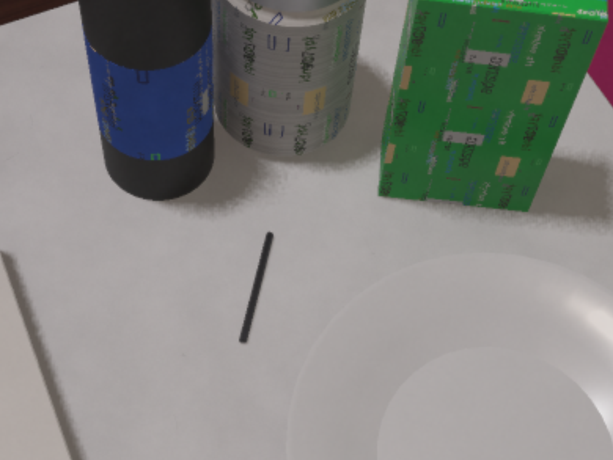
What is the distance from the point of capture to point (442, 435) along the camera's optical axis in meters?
0.595

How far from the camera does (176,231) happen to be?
0.649 meters

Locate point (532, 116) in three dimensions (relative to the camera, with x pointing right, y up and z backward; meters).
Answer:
(0.111, 0.056, -0.589)

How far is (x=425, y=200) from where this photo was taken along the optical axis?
2.182 feet

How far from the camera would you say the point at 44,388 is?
54.4 centimetres

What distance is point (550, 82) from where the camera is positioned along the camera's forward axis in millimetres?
564

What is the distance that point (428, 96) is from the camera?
1.913 feet

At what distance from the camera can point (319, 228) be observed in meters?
0.655

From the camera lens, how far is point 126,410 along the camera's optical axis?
1.960 ft

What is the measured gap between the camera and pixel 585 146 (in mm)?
692
